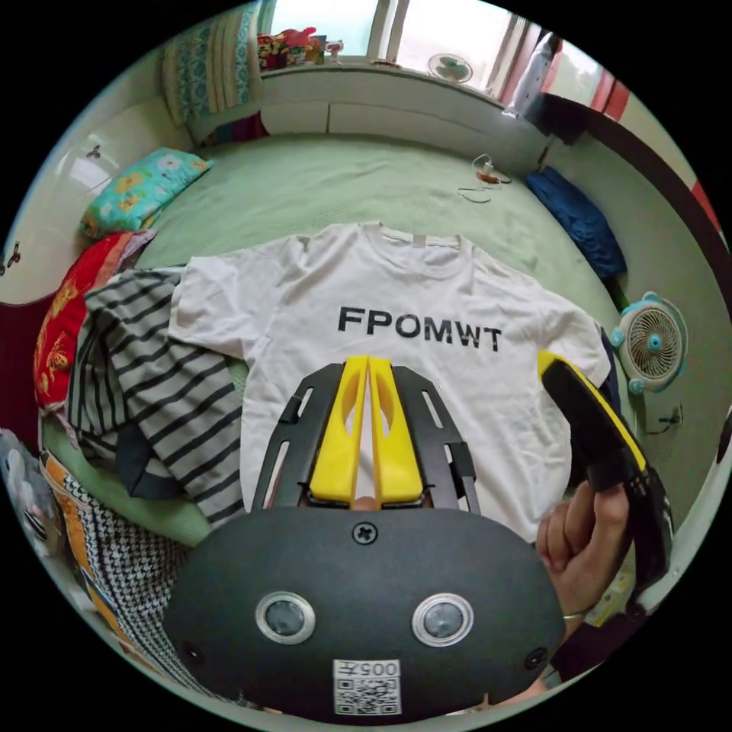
distance camera point (218, 367)
In centimeters, please. Tell me briefly. The distance from the camera to point (218, 367) is 27.2 cm.
distance camera point (341, 232)
In centimeters, please. Tell me briefly. The distance from the camera to point (341, 232) is 38.7 cm.
distance camera point (341, 227)
In centimeters, please. Tell me briefly. The distance from the camera to point (341, 227) is 39.0 cm.
distance camera point (310, 285)
In centimeters, please. Tell me briefly. The distance from the camera to point (310, 285) is 35.6 cm.
distance camera point (450, 228)
In centimeters, please. Tell me briefly. The distance from the camera to point (450, 228) is 47.4 cm.
distance camera point (492, 196)
In centimeters, please. Tell me briefly. The distance from the camera to point (492, 196) is 62.0 cm.
How far is point (472, 193) from me, looking through this camera? In centimeters, please. Tell me briefly. Point (472, 193) has a depth from the camera of 59.8 cm.
